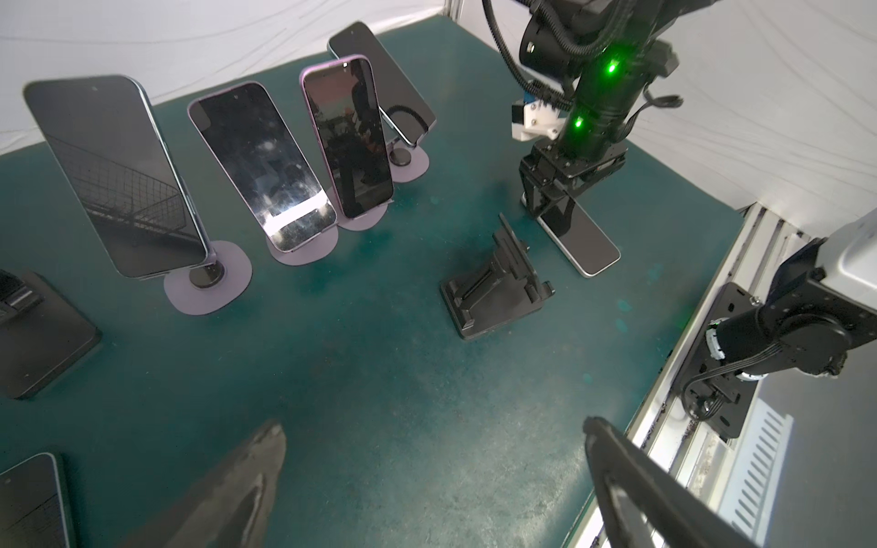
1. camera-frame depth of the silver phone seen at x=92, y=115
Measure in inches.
Roughly 9.1 in.
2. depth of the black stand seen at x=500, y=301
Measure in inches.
Roughly 14.6 in.
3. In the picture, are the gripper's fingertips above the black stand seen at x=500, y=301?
No.
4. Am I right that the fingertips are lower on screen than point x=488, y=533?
No.
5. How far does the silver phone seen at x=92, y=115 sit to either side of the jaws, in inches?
9.9 in to the left.
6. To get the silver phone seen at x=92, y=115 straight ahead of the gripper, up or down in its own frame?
Up.
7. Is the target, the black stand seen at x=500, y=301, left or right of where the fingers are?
Right.
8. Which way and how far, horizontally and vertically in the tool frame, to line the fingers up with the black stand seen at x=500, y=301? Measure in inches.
3.4 in to the right / 4.6 in down.
